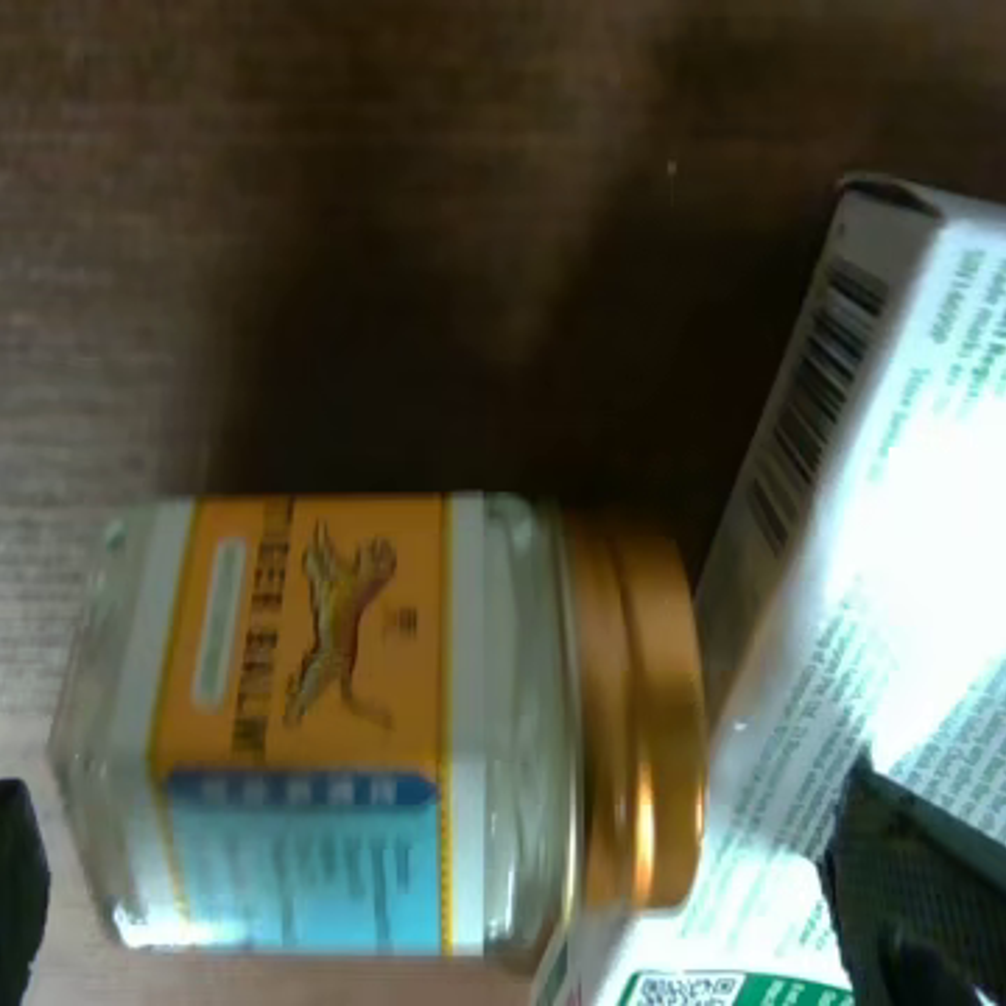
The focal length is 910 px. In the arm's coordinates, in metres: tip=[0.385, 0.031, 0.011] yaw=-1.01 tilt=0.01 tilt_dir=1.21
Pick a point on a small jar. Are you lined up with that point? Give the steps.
Small jar: pixel (381, 741)
Spot straight below the gripper: (435, 825)
Error right in the picture ≈ -0.003 m
Error up in the picture ≈ 0.025 m
Picture right, in the arm's axes = (cos(yaw), sin(yaw)) = (cos(-1.01), sin(-1.01)) = (0.532, -0.847)
Picture up, in the arm's axes = (-sin(yaw), cos(yaw)) = (0.847, 0.532)
Move = error right · picture right + error up · picture up = -0.003 · (0.532, -0.847) + 0.025 · (0.847, 0.532) = (0.020, 0.016) m
New position = tip + move = (0.385, 0.031) + (0.020, 0.016) = (0.405, 0.047) m
Length of the move = √(0.020² + 0.016²) = 0.026 m
Lined up (within 0.02 m)? 0.026 ≥ 0.02, so no
